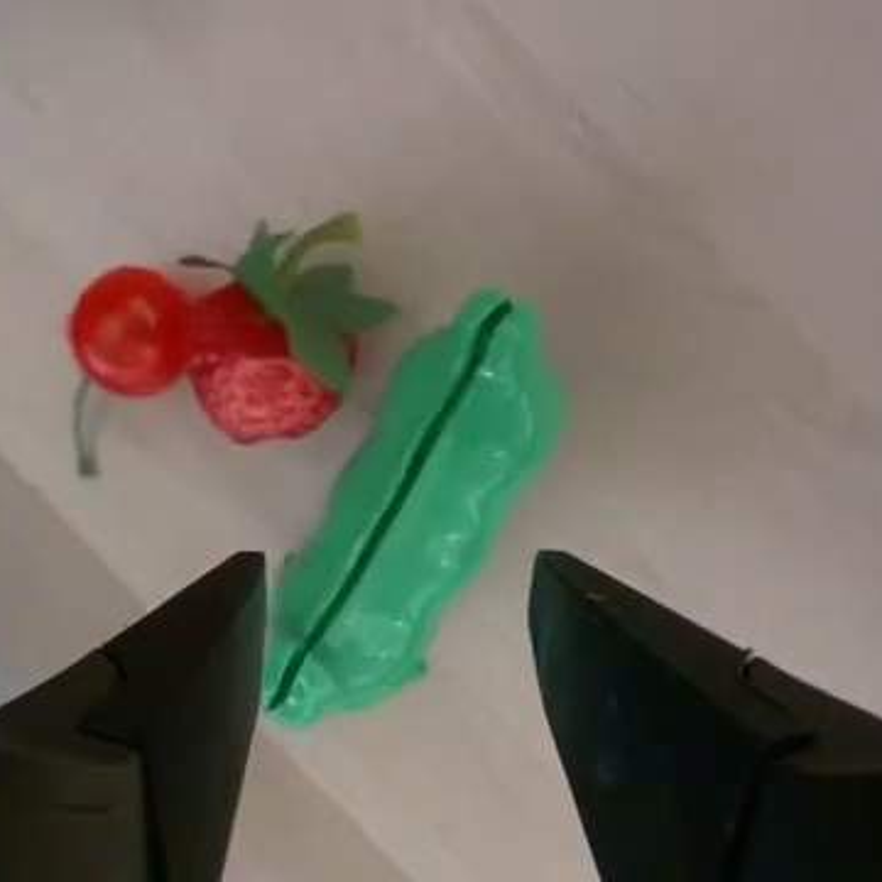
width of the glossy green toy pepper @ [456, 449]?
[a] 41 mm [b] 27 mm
[b]
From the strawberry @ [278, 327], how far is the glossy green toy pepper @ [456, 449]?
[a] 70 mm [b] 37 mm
[b]
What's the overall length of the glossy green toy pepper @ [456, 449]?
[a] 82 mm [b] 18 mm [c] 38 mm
[a]
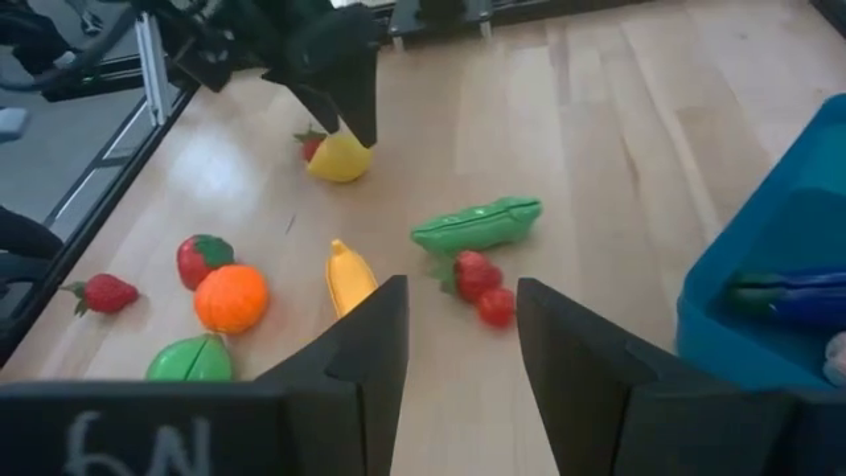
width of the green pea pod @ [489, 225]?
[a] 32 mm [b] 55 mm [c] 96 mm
[a]
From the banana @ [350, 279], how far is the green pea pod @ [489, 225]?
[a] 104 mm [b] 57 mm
[a]
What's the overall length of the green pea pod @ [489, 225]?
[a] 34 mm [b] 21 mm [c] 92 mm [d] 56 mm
[c]
